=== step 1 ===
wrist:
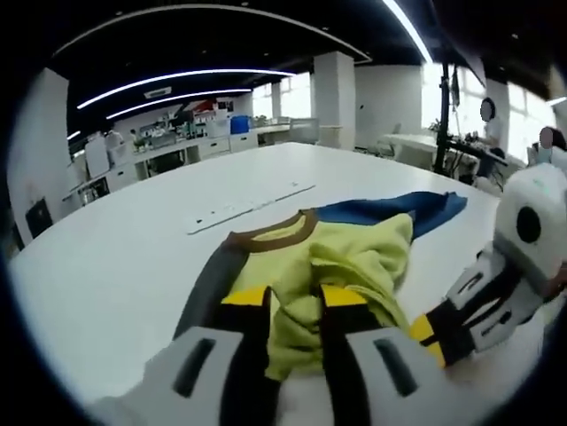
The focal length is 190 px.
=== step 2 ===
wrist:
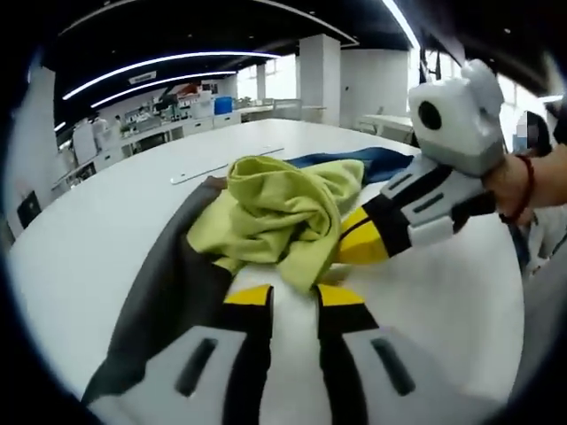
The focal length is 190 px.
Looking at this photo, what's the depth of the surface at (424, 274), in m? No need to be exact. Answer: 0.14 meters
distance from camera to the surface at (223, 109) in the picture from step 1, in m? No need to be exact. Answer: 2.10 meters
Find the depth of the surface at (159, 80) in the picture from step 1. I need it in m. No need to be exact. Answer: 3.34 meters
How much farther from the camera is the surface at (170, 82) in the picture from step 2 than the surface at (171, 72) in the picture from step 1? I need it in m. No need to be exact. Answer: 1.27 meters
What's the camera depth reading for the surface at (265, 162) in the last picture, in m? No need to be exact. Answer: 0.15 meters
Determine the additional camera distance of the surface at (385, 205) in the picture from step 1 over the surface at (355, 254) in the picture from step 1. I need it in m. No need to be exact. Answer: 0.12 meters
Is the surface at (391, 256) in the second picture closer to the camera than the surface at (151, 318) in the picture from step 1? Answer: Yes
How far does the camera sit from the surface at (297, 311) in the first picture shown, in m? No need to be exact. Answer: 0.11 meters
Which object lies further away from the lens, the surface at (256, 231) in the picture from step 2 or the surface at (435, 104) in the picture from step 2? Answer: The surface at (256, 231) in the picture from step 2
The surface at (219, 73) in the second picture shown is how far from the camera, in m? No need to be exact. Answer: 5.15 meters
